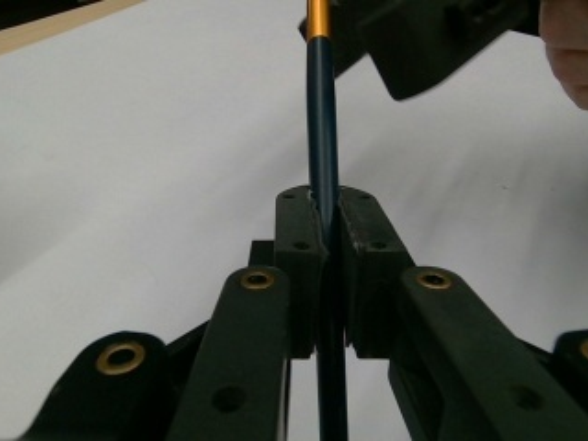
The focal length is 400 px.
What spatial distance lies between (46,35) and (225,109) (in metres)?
0.203

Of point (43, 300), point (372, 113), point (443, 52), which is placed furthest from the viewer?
point (372, 113)

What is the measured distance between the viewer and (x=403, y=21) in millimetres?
91

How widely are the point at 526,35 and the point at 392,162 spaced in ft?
0.991

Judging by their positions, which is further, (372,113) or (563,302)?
(372,113)

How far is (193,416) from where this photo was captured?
0.149ft

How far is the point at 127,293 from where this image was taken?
6.95 inches

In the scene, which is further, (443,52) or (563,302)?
(563,302)

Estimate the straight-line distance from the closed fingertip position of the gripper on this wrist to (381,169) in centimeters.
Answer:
14.9

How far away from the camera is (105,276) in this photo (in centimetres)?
18.1

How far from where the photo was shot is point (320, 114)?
0.094 meters

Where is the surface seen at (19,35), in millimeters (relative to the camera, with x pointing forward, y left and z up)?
(383, 265, 178)

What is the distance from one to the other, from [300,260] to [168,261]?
0.129 meters

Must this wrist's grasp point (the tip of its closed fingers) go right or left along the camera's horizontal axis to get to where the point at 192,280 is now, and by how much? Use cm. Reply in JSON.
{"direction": "left", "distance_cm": 5.7}

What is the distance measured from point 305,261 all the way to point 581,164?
27.7cm

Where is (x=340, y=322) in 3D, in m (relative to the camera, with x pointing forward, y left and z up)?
(0.091, -0.011, -0.023)

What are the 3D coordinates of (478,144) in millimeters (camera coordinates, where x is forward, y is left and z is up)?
(277, -129, 53)

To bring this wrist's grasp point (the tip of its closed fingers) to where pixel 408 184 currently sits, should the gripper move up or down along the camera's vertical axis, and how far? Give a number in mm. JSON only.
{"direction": "up", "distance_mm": 24}

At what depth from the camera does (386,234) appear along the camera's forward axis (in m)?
0.083

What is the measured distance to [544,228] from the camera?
0.730 ft

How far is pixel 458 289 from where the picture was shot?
0.070 meters

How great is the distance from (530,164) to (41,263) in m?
0.292

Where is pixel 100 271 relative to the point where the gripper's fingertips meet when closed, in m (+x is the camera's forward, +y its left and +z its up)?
(0.072, 0.099, -0.021)

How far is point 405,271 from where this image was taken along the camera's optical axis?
0.251 feet

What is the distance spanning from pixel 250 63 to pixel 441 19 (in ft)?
0.870

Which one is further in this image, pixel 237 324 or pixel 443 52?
pixel 443 52

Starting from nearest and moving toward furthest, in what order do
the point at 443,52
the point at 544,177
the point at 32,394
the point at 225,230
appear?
the point at 443,52
the point at 32,394
the point at 225,230
the point at 544,177
